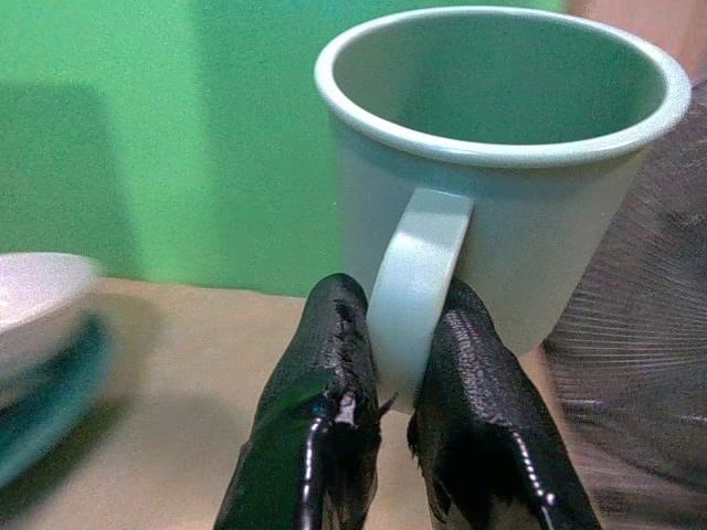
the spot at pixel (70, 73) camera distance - 352 mm
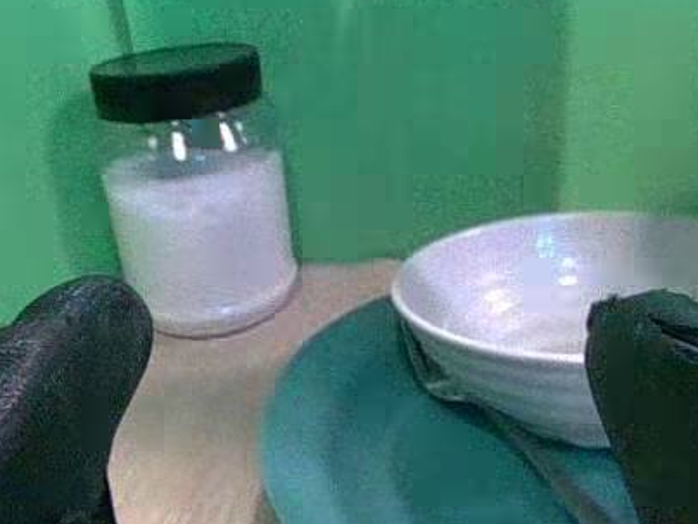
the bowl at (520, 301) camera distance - 345 mm
